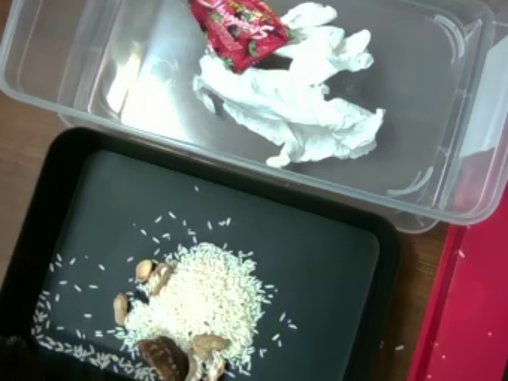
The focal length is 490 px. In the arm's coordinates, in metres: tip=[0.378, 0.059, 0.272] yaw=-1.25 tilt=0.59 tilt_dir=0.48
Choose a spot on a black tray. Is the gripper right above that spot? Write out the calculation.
Black tray: pixel (114, 184)
Spot straight below the gripper: (310, 282)
Error right in the image ≈ -0.157 m
Error up in the image ≈ 0.076 m
Image right, in the arm's axes = (cos(yaw), sin(yaw)) = (cos(-1.25), sin(-1.25)) = (0.315, -0.949)
Image up, in the arm's axes = (-sin(yaw), cos(yaw)) = (0.949, 0.315)
Move = error right · image right + error up · image up = -0.157 · (0.315, -0.949) + 0.076 · (0.949, 0.315) = (0.023, 0.173) m
Goal = tip + move = (0.378, 0.059) + (0.023, 0.173) = (0.401, 0.232) m
Distance to move = √(0.023² + 0.173²) = 0.175 m
Lined up (within 0.02 m)? 0.175 ≥ 0.02, so no
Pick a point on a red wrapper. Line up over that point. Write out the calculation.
Red wrapper: pixel (247, 33)
Spot straight below the gripper: (310, 282)
Error right in the image ≈ -0.045 m
Error up in the image ≈ 0.185 m
Image right, in the arm's axes = (cos(yaw), sin(yaw)) = (cos(-1.25), sin(-1.25)) = (0.315, -0.949)
Image up, in the arm's axes = (-sin(yaw), cos(yaw)) = (0.949, 0.315)
Move = error right · image right + error up · image up = -0.045 · (0.315, -0.949) + 0.185 · (0.949, 0.315) = (0.161, 0.101) m
Goal = tip + move = (0.378, 0.059) + (0.161, 0.101) = (0.539, 0.160) m
Distance to move = √(0.161² + 0.101²) = 0.190 m
Lined up already (within 0.02 m)? 0.190 ≥ 0.02, so no
